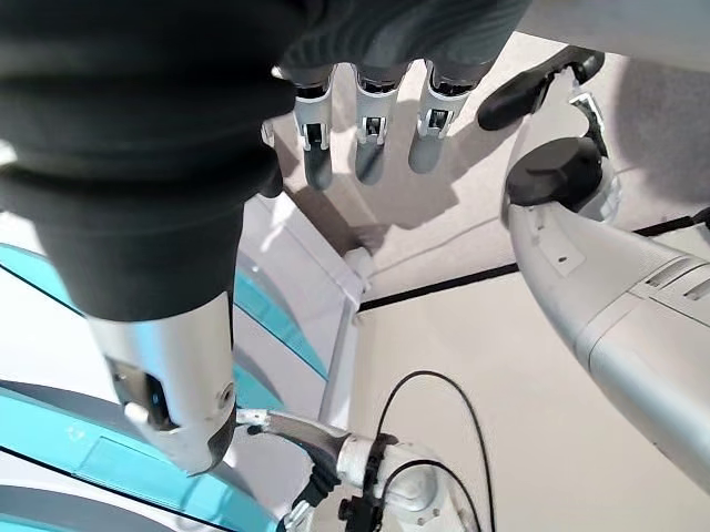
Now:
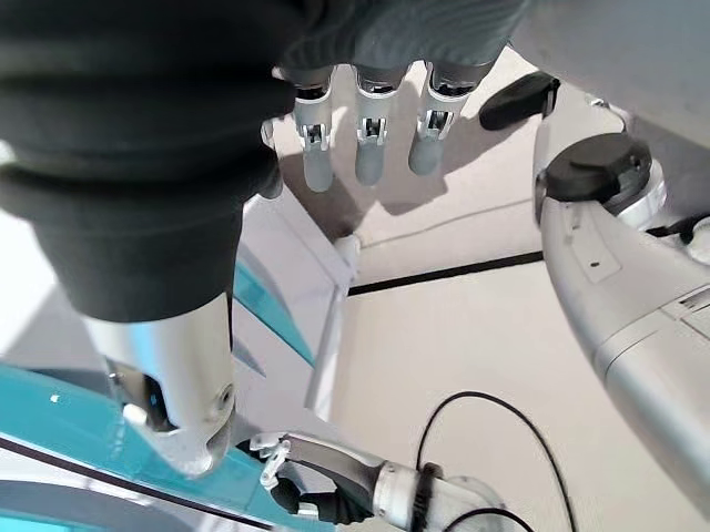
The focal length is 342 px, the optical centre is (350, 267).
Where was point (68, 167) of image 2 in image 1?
on the gripper
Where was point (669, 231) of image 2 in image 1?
[694, 220]
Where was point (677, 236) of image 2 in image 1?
[701, 225]
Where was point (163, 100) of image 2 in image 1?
on the gripper
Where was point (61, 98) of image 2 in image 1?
on the gripper
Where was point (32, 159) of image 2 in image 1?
on the gripper
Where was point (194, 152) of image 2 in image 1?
on the gripper
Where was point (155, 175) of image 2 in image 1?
on the gripper
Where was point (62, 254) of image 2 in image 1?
on the gripper
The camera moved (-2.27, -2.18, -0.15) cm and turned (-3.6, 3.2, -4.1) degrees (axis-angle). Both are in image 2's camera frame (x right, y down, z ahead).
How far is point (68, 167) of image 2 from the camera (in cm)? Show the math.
Match in image 1: it moves with the camera, so can't triangulate
Estimated depth ≈ 4.8 cm
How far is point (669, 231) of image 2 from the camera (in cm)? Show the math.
Match in image 1: (694, 220)
Lens distortion: small
Without the rotation = (694, 220) rotated by (3.6, -3.2, 4.1) degrees = (663, 224)
Parallax in y = 224 − 231 = -7 px, too small to triangulate
Estimated depth ≈ 77.6 cm
